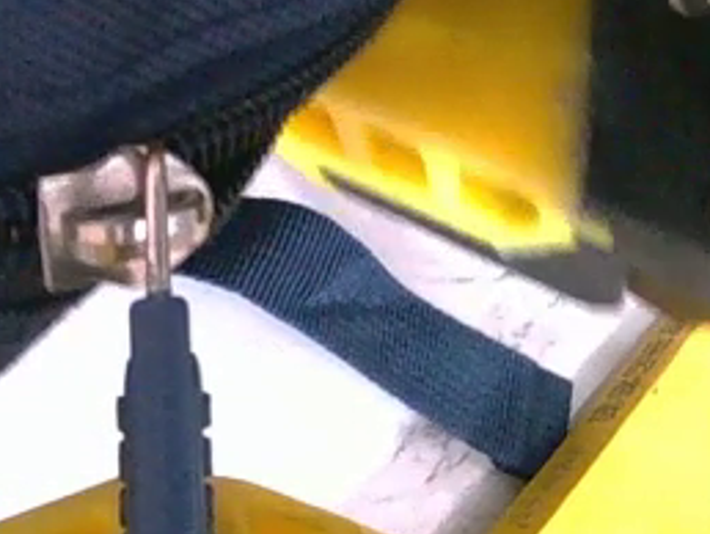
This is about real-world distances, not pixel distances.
Please determine how far apart point (705, 494) and point (304, 39) are.
6.7 inches
which is nearer, point (238, 293) or point (304, 39)
point (304, 39)
what is distance between point (238, 293) and point (562, 202)
3.9 inches
